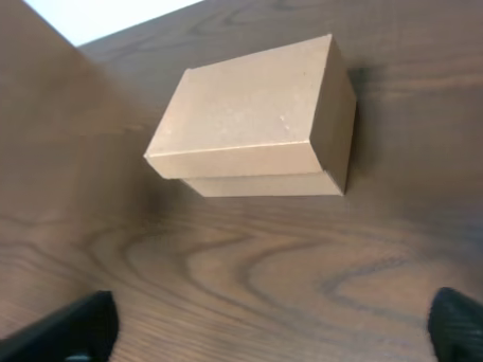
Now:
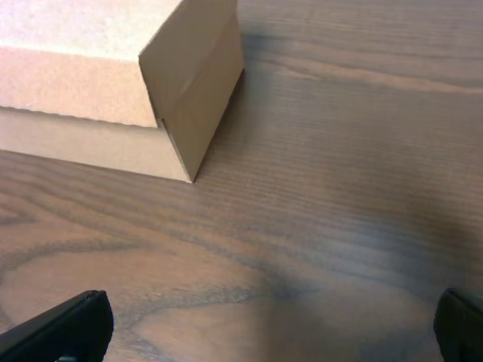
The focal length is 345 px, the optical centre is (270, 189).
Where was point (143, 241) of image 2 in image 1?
[323, 239]
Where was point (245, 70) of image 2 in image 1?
[358, 102]
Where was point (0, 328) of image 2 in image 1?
[257, 298]
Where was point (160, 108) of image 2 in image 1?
[322, 161]
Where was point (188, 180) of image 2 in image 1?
[340, 194]
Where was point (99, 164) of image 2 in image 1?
[280, 195]
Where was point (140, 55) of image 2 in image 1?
[309, 137]
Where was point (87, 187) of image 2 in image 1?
[277, 211]
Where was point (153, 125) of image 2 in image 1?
[320, 170]
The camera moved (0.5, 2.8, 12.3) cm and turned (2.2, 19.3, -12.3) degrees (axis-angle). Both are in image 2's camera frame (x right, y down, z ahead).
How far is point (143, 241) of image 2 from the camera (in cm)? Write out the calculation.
Match in image 1: (323, 239)
Lens distortion: small
With the camera's turn undone = (323, 239) rotated by (-2.2, -19.3, 12.3) degrees = (193, 251)
Parallax in x = 193 - 143 = 50 px
Pixels from centre = 193 - 270 = -77 px
Depth = (focal length · move right - pixels from centre · move ahead) / parallax = (345 · 0.5 - (-77) · 12.3) / 50 = (172.5 - (-947.1)) / 50 = 1119.6 / 50 = 22.4 cm
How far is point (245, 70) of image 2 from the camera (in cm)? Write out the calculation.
Match in image 1: (358, 102)
Lens distortion: small
With the camera's turn undone = (358, 102) rotated by (-2.2, -19.3, 12.3) degrees = (255, 126)
Parallax in y = 126 - 70 = 56 px
Pixels from centre = 126 - 189 = -63 px
Depth = (focal length · move down - pixels from centre · move ahead) / parallax = (345 · 2.8 - (-63) · 12.3) / 56 = (966 - (-774.9)) / 56 = 1740.9 / 56 = 31.1 cm
